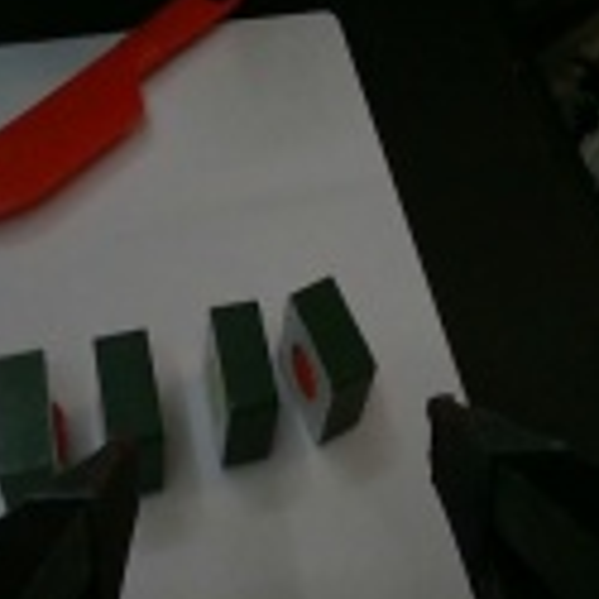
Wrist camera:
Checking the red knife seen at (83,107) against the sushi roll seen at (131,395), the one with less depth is the sushi roll.
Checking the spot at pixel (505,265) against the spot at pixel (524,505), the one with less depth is the spot at pixel (524,505).
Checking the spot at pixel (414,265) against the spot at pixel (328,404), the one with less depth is the spot at pixel (328,404).
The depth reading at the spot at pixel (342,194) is 15.2 inches.
